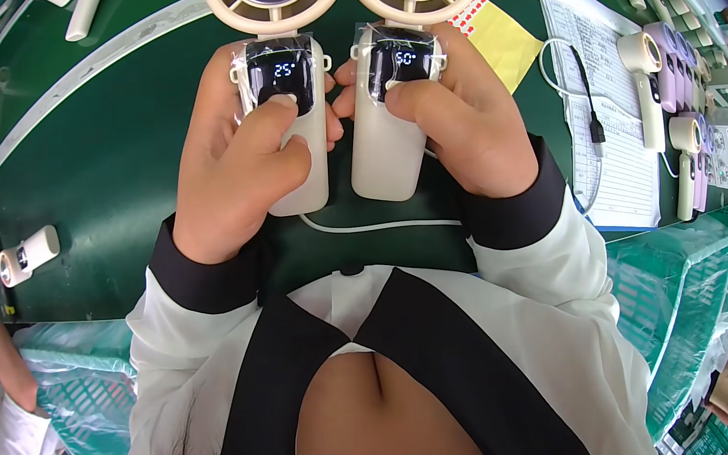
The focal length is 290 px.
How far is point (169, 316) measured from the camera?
16.8 centimetres

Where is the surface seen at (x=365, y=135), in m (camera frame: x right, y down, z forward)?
(0.001, -0.053, 0.163)

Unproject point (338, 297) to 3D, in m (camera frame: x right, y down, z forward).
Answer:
(-0.018, 0.050, 0.204)

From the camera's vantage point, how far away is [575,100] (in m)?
0.237

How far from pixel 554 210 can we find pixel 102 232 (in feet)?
1.391

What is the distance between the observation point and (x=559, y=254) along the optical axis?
0.181 meters

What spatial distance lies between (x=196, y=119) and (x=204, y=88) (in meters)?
0.016

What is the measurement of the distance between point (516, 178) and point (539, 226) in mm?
48

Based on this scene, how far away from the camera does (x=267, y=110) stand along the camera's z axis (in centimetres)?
11.2

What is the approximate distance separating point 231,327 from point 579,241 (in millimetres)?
287

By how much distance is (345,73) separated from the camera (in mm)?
149

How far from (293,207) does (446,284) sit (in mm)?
123

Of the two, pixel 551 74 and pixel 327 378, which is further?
pixel 551 74

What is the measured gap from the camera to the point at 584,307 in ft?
0.633

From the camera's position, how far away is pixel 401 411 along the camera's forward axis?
163mm

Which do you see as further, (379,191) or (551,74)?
(551,74)

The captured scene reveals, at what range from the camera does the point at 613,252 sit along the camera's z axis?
357 mm

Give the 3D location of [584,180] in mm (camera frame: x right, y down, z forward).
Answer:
(241, -56, 250)

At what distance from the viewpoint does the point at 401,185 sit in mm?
183

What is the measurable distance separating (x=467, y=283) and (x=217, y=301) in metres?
0.182
